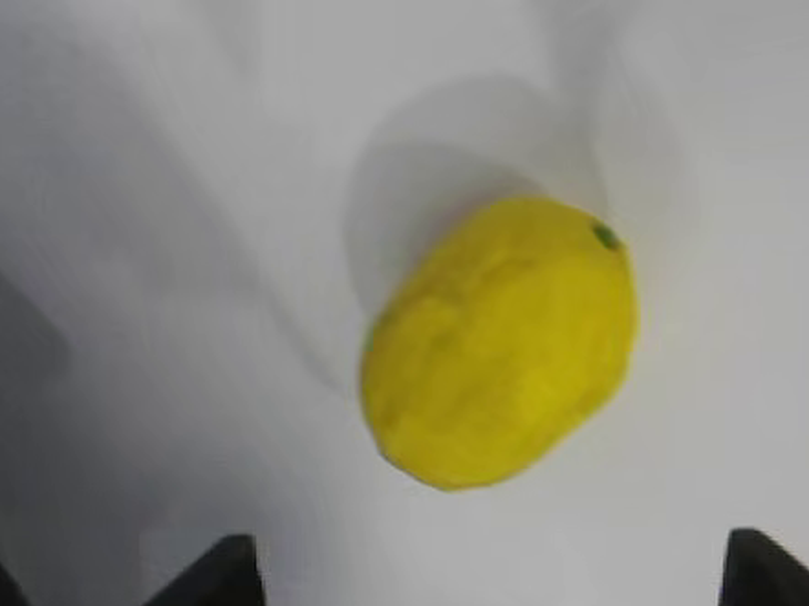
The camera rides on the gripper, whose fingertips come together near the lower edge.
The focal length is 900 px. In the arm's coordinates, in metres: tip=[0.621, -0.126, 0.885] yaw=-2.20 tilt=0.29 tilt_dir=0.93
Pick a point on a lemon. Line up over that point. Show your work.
Lemon: at (502, 343)
Spot straight below the gripper: (564, 427)
Gap right in the picture ≈ -0.013 m
Gap up in the picture ≈ 0.016 m
Picture right, in the arm's axes = (cos(yaw), sin(yaw)) = (cos(-2.20), sin(-2.20)) = (-0.589, -0.808)
Picture up, in the arm's axes = (-sin(yaw), cos(yaw)) = (0.808, -0.589)
Move = gap right × picture right + gap up × picture up = -0.013 × (-0.589, -0.808) + 0.016 × (0.808, -0.589) = (0.021, 0.001) m
Goal = tip + move = (0.621, -0.126) + (0.021, 0.001) = (0.642, -0.125) m
Distance to move = √(0.021² + 0.001²) = 0.021 m
Lined up before moving (within 0.02 m)? 0.021 ≥ 0.02, so no
